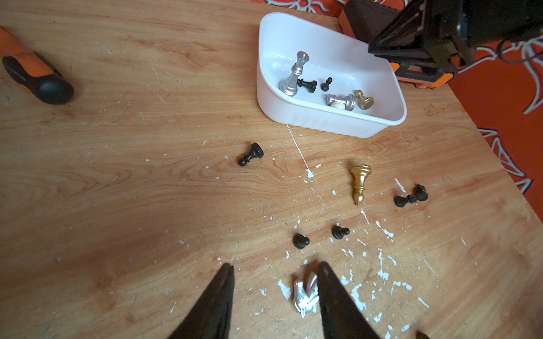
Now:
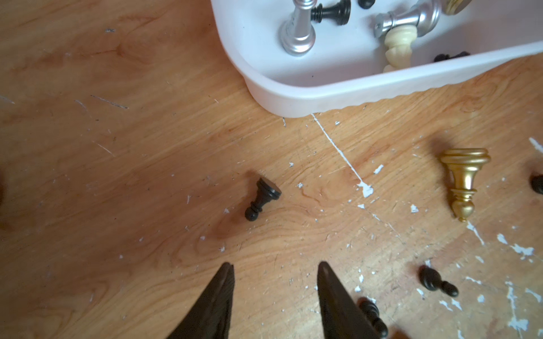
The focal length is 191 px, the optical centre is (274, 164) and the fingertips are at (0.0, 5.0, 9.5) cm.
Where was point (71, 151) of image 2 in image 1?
[137, 91]
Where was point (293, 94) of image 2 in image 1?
[286, 97]
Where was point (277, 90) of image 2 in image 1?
[279, 93]
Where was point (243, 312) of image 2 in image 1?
[220, 219]
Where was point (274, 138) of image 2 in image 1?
[264, 130]
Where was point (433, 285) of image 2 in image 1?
[340, 235]
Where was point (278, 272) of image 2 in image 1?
[249, 202]
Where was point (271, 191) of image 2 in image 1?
[259, 150]
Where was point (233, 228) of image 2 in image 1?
[227, 168]
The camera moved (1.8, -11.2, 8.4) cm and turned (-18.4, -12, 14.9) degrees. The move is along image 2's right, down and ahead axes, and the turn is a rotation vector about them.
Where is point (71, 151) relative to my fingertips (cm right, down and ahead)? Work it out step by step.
Match in image 1: (137, 91)
Lens distortion: small, but non-square pixels can throw off triangulation
Depth ≈ 15.7 cm
Right of the camera = (x − centre x) × depth ÷ focal length = (71 − 274) × 15.7 ÷ 191 = -16.7 cm
Down from the camera = (y − centre y) × depth ÷ focal length = (151 − 164) × 15.7 ÷ 191 = -1.1 cm
Offset = (right, down, depth) − fingertips = (-16.7, -1.1, 15.7) − (0.0, 5.0, 9.5) = (-16.7, -6.1, 6.2) cm
Is that point where the fingertips would close? no
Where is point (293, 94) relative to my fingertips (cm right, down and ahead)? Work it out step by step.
Match in image 1: (286, 97)
Lens distortion: small, but non-square pixels can throw off triangulation
Depth ≈ 10.3 cm
Right of the camera ≈ 1.0 cm
Down from the camera ≈ -3.5 cm
Offset = (right, down, depth) − fingertips = (1.0, -3.5, 10.3) − (0.0, 5.0, 9.5) = (1.0, -8.5, 0.8) cm
Is that point where the fingertips would close? no
